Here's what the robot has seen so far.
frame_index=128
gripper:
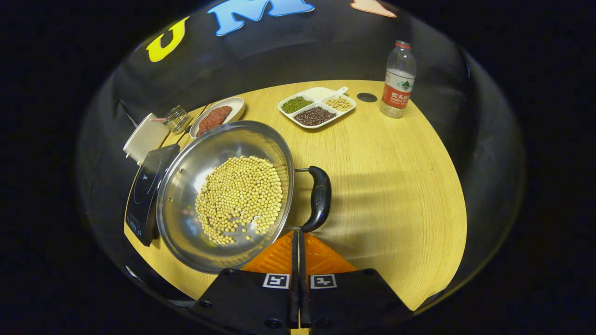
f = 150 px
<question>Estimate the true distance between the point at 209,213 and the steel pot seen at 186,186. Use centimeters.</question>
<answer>9.6 cm</answer>
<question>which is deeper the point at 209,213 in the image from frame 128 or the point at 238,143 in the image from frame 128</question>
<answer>The point at 238,143 in the image from frame 128</answer>
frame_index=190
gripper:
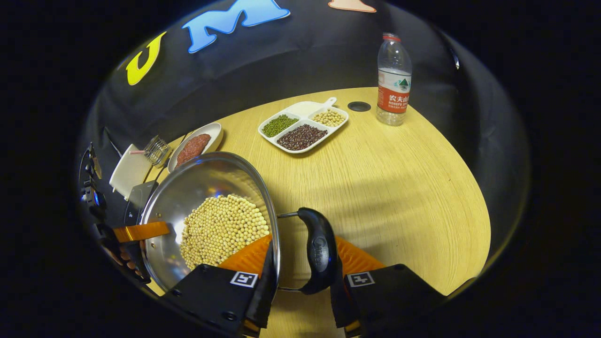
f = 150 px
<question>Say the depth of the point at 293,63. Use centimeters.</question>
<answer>35.5 cm</answer>
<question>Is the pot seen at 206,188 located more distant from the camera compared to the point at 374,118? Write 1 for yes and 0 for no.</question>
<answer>0</answer>
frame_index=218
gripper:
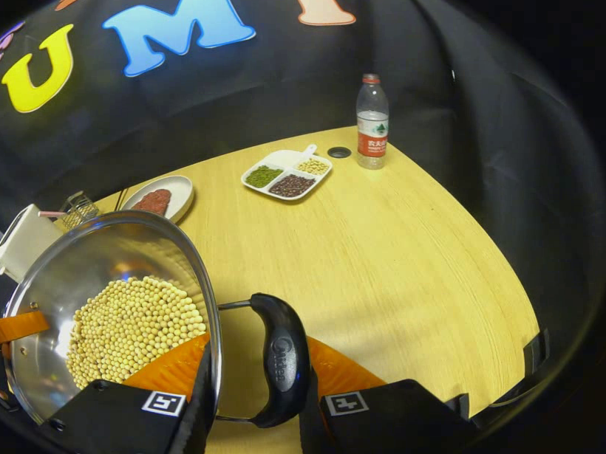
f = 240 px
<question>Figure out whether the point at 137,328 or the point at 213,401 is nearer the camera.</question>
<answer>The point at 213,401</answer>
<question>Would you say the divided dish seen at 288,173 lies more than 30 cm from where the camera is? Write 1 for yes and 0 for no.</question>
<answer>1</answer>
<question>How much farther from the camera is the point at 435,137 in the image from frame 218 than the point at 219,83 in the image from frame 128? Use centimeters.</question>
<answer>22.0 cm</answer>
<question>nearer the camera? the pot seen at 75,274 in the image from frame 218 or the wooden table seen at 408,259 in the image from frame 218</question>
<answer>The pot</answer>
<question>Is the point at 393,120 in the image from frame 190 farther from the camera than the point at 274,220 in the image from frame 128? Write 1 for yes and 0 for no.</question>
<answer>1</answer>
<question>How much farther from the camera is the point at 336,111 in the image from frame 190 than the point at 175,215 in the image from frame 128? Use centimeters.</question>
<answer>9.2 cm</answer>
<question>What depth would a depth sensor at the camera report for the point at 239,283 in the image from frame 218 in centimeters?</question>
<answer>31.7 cm</answer>
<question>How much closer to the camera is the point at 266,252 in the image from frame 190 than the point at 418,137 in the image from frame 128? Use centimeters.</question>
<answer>14.4 cm</answer>
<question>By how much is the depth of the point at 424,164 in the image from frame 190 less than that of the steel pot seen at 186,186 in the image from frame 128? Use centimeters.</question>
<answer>6.9 cm</answer>
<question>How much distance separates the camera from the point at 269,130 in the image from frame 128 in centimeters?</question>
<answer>21.9 cm</answer>
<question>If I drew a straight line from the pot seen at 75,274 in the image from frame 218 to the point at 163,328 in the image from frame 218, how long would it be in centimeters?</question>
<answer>13.4 cm</answer>
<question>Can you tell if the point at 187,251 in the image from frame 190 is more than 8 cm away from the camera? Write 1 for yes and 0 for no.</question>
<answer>1</answer>
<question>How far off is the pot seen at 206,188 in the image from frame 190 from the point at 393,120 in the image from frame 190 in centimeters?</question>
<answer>37.0 cm</answer>
